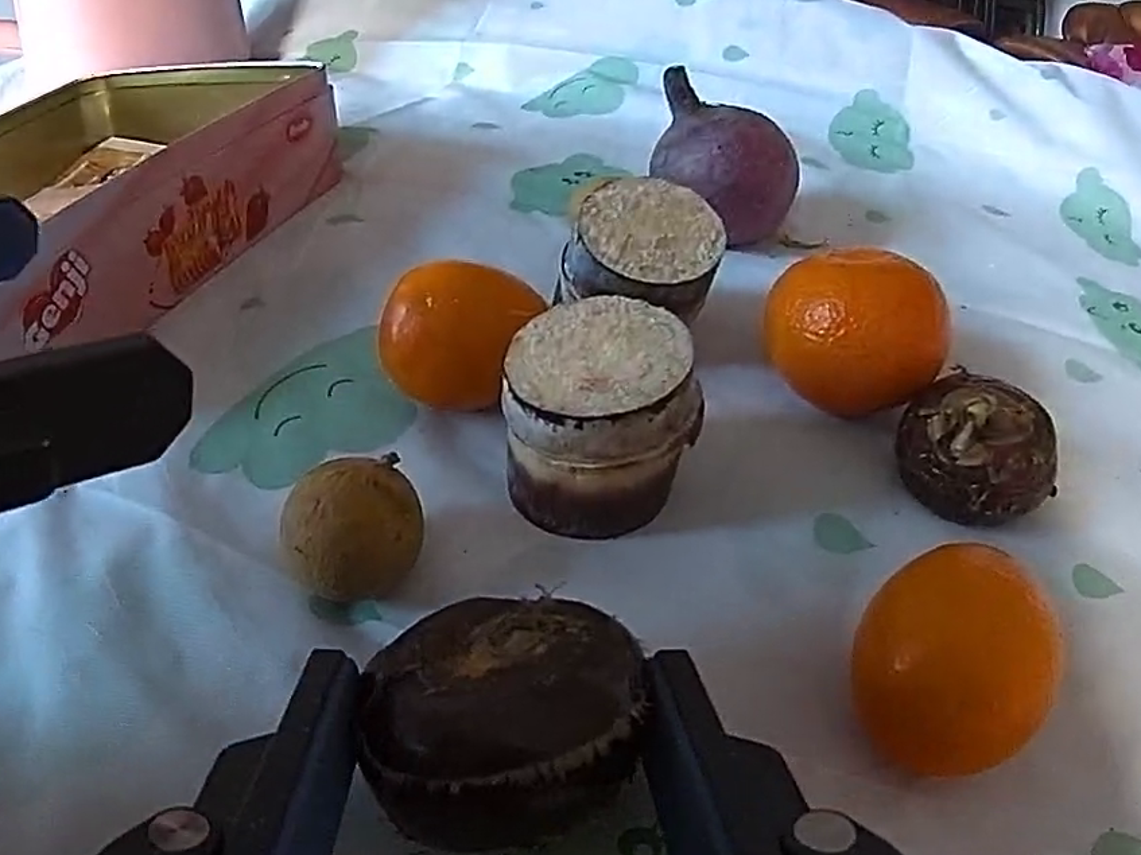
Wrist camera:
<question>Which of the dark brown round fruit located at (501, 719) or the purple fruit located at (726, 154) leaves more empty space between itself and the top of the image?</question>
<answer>the dark brown round fruit</answer>
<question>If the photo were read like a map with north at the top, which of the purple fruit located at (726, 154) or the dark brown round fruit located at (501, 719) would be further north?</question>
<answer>the purple fruit</answer>
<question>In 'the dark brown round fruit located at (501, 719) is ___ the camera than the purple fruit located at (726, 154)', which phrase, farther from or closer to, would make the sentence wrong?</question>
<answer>farther from</answer>
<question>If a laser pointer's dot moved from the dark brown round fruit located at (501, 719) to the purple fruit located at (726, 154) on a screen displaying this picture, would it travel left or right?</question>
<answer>right</answer>
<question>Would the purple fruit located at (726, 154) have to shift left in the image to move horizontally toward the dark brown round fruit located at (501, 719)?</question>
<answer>yes</answer>
